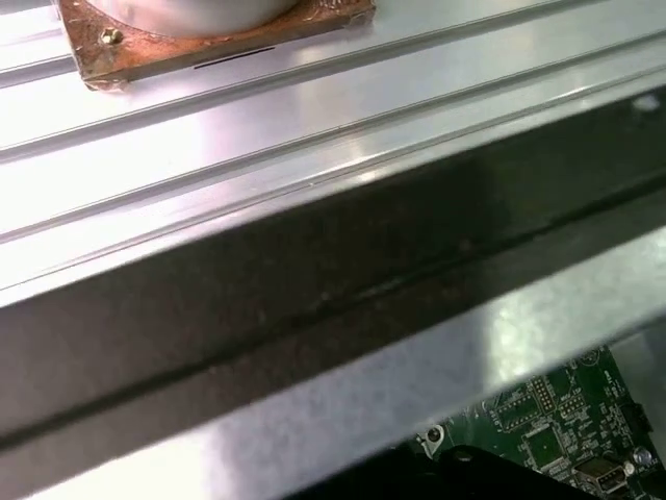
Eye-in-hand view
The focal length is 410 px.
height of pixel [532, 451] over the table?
0.016 meters.

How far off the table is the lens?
0.198 meters.

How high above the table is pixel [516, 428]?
0.016 meters.

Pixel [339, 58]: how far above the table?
0.000 meters.

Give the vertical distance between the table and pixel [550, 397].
0.016 meters.

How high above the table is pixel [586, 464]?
0.017 meters.

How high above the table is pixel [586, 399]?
0.016 meters.

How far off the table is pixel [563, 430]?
0.016 meters.

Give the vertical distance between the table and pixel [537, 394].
0.016 meters.

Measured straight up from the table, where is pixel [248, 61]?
0.000 meters.

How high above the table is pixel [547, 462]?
0.016 meters.

